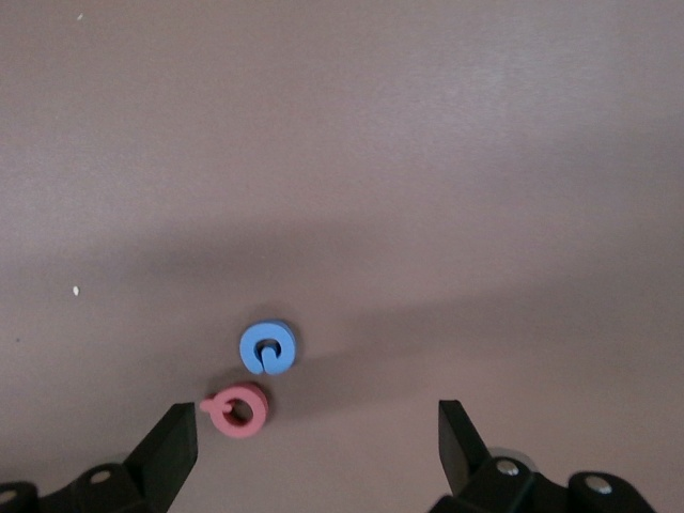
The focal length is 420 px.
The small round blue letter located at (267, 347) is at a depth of 23.4 cm.
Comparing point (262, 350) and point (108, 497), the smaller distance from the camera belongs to point (108, 497).
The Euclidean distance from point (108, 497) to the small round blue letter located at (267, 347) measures 13.9 cm.
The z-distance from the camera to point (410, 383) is 24.6 cm.
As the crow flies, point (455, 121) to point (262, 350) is 16.6 cm.
